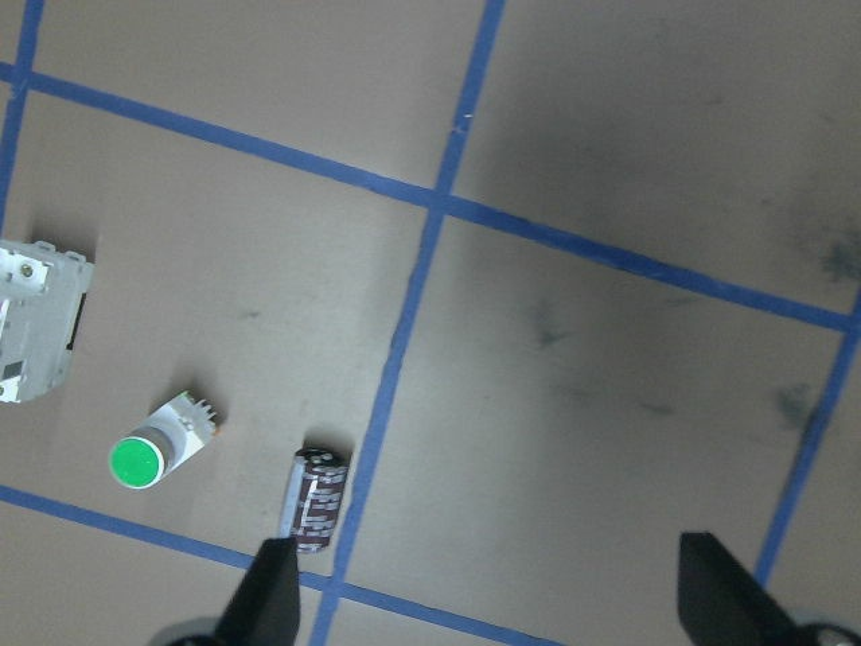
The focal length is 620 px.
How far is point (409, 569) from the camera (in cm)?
39.0
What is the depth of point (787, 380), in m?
0.37
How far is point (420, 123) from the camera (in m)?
0.35
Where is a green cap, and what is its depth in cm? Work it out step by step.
Position in the image: (136, 458)
Edge pixels: (110, 462), (163, 462)
Size in the image = 163 − 110 = 53 px
Actual size ≈ 2.7 cm
Depth = focal length × actual size ÷ size in the image = 620 × 2.7 ÷ 53 = 31.6 cm
